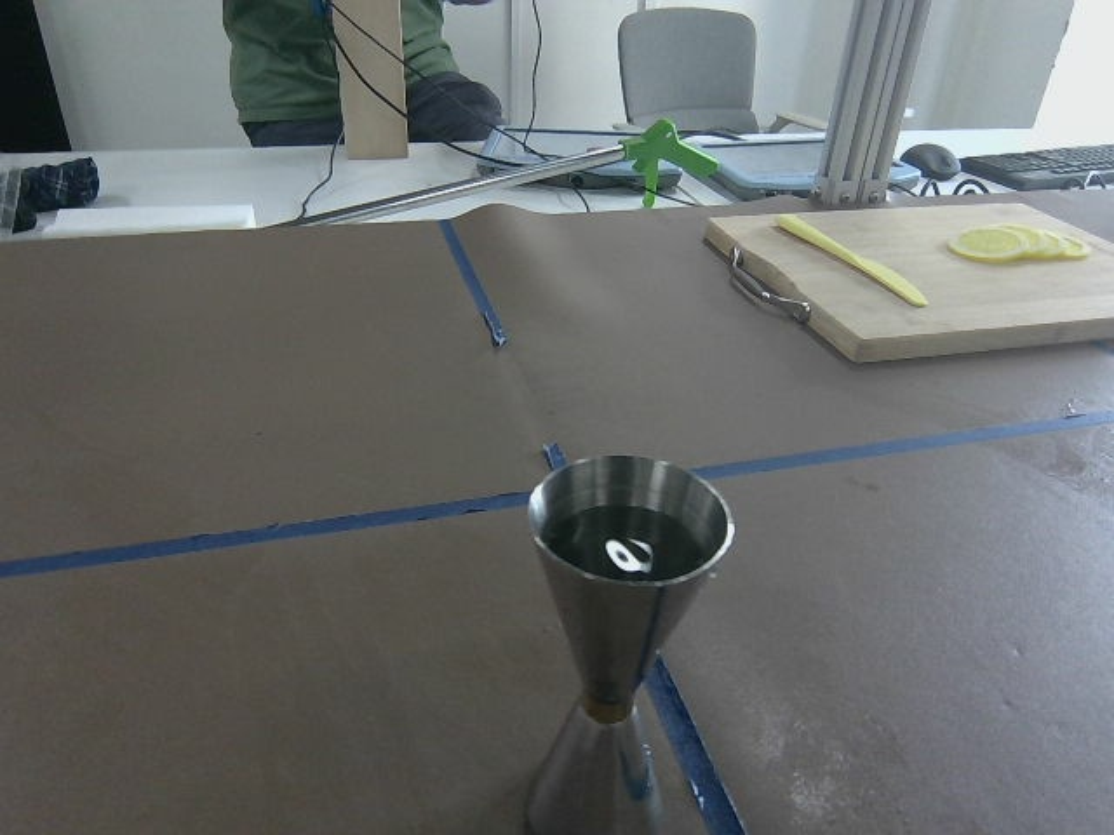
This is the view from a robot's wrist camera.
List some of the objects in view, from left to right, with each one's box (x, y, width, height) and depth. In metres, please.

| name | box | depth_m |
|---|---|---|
| silver metal jigger | [526, 456, 209, 379] | 0.198 |
| gray office chair | [618, 9, 205, 125] | 2.137 |
| green plastic clamp | [620, 120, 99, 87] | 1.020 |
| wooden cutting board | [705, 204, 409, 158] | 0.549 |
| yellow plastic knife | [776, 214, 152, 94] | 0.581 |
| black computer mouse | [900, 143, 61, 38] | 1.283 |
| lemon slice | [947, 226, 82, 37] | 0.639 |
| black keyboard | [961, 144, 153, 47] | 1.308 |
| lemon slice | [1058, 233, 33, 26] | 0.649 |

